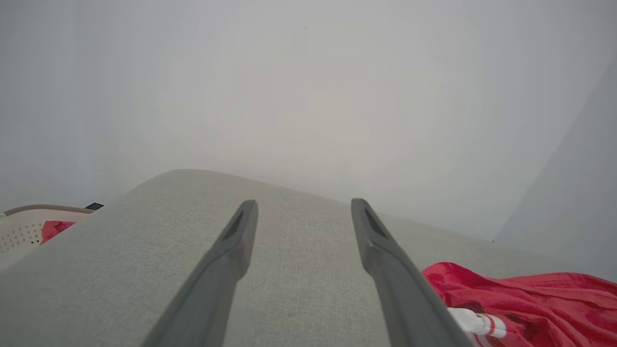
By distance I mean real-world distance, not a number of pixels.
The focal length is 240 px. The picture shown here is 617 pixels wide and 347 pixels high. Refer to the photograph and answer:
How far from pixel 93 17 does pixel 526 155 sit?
1.189 meters

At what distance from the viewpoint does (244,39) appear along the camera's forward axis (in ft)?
1.763

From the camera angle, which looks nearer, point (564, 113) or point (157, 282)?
point (157, 282)

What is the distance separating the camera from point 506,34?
0.524m

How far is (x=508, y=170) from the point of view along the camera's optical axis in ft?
2.221

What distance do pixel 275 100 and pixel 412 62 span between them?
1.122ft

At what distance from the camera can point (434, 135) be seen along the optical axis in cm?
63.6

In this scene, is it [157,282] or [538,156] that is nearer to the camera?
[157,282]

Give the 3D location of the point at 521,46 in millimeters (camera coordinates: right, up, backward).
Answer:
(506, 287, -533)

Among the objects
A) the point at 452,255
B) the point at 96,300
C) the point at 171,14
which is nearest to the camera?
the point at 96,300

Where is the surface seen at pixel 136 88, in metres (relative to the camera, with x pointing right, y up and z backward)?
(-0.445, 0.204, -0.598)

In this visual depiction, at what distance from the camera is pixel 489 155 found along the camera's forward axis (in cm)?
65.8

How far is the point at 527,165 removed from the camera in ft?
2.195

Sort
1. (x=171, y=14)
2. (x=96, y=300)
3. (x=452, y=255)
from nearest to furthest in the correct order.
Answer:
(x=96, y=300), (x=452, y=255), (x=171, y=14)

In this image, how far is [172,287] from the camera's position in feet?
0.852

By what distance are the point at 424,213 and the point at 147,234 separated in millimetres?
728

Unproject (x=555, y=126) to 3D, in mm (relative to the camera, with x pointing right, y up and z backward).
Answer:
(683, 110, -618)

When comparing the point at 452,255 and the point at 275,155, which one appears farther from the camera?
the point at 275,155

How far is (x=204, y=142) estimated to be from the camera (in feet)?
2.163

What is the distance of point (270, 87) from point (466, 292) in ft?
1.792

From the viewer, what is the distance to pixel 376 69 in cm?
56.4

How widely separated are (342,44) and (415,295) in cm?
57.5

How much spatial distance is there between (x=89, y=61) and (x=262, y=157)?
501 millimetres
